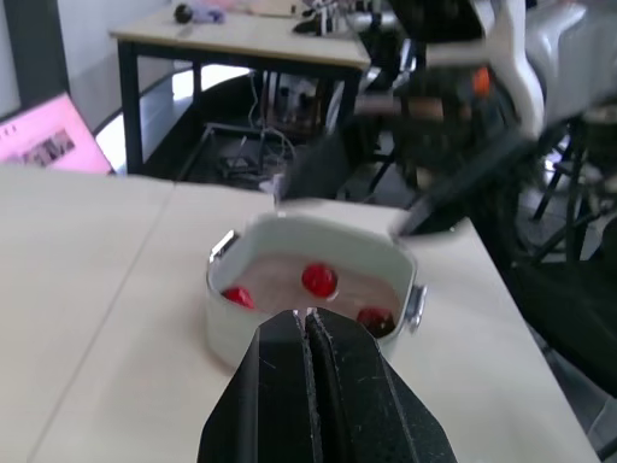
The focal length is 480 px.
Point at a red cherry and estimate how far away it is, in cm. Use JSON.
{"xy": [321, 280], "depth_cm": 39.9}
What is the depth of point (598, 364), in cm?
90.7
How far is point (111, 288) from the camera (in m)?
0.439
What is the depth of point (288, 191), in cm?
22.9
